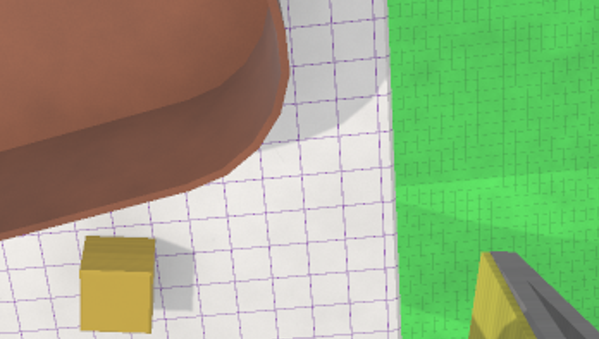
Looking at point x=531, y=49 and the block near x=117, y=284, the one further back is point x=531, y=49.
By my estimate, point x=469, y=31 is 118.4 centimeters from the camera.
Seen from the camera, point x=264, y=243 lies at a depth of 54.2 centimeters.
In terms of distance to the camera, between point x=434, y=90 and point x=219, y=38 the larger belongs to point x=434, y=90.
The actual distance between point x=326, y=45 and the block near x=117, y=284 is close to 14.0 centimeters.
The actual distance between point x=531, y=49 and point x=434, y=90 is close to 10.3 centimeters.
Point x=2, y=236 appears at a camera distance of 43.6 centimeters.
The distance from point x=264, y=243 to point x=469, y=31 is 69.0 centimeters.
